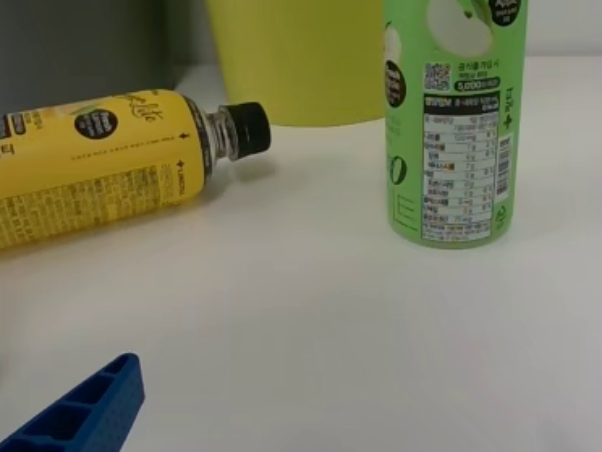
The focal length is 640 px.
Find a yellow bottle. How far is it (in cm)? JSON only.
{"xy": [114, 166], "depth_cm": 30.9}
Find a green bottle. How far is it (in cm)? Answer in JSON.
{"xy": [457, 10], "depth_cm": 25.3}
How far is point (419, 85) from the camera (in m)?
0.271
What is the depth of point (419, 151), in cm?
28.5
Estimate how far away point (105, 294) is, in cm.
28.1
